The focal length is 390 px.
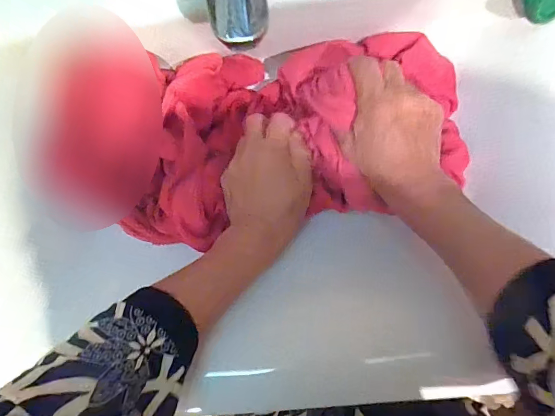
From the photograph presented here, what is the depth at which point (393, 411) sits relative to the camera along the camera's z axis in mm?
350

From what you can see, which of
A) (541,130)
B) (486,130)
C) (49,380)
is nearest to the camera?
(49,380)

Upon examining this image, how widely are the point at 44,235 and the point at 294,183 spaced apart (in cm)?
22.6

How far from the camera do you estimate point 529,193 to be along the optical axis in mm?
314

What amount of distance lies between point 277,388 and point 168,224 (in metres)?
0.168

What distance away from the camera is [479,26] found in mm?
316

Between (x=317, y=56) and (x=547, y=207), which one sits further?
(x=317, y=56)

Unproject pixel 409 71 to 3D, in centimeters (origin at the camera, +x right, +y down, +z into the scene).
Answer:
(11.6, -12.0, 34.1)

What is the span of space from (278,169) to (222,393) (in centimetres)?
18.3

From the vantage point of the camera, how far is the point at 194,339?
271mm

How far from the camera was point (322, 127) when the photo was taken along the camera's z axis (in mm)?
330

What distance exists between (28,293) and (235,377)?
19.5cm

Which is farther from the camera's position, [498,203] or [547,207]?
[498,203]

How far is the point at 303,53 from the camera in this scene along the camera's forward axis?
349 mm

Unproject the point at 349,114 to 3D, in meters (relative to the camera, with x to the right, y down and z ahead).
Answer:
(0.057, -0.075, 0.310)

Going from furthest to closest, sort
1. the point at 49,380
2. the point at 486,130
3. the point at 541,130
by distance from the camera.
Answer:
1. the point at 486,130
2. the point at 541,130
3. the point at 49,380

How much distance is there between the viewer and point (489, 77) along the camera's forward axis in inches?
12.60

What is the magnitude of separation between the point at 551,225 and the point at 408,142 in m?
0.131

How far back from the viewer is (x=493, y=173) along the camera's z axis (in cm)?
33.3

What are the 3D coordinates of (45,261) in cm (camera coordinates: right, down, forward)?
(-20.6, 4.8, 34.3)

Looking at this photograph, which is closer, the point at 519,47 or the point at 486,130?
the point at 519,47

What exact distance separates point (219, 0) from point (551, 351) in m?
0.262

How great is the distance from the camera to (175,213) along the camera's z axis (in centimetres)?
34.4
